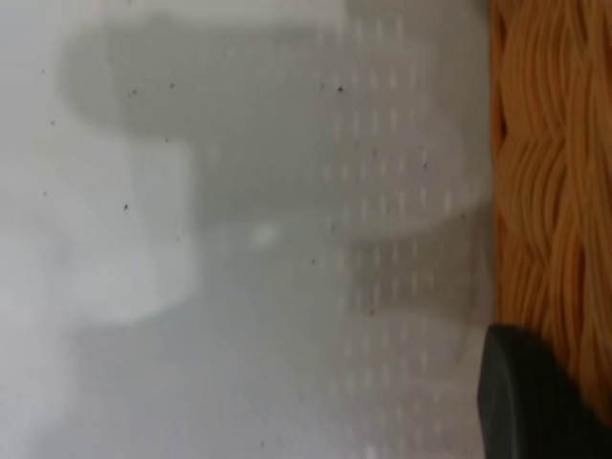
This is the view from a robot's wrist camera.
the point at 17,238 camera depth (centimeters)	16.1
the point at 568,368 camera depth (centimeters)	10.7
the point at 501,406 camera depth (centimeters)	10.8
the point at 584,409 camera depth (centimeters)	9.4
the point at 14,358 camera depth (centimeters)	16.6
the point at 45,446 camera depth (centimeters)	17.1
